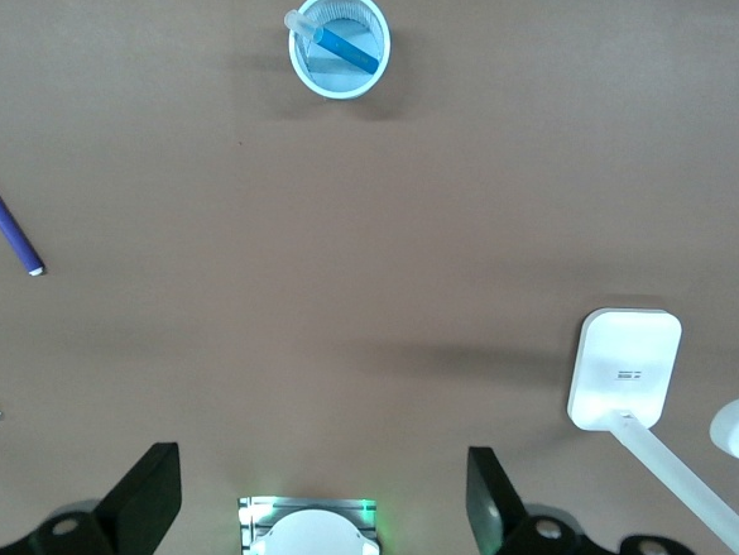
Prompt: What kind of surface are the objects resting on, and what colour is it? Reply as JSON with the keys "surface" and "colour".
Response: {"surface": "plain, smooth flat surface", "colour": "greyish brown"}

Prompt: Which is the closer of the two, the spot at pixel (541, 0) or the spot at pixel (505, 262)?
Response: spot at pixel (541, 0)

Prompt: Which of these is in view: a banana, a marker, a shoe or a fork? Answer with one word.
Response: Marker

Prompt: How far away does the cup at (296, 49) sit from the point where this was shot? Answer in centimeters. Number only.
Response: 43.7

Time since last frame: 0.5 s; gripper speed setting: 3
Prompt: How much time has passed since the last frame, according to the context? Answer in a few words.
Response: 0.5 s

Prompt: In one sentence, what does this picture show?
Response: A robot's or gripper's camera looks down on a plain brownish surface with a round container holding a blue marker-like item, a blue-purple pen-like item at the left edge, a white rounded device with an arm at the right, and dark gripper fingers at the bottom.

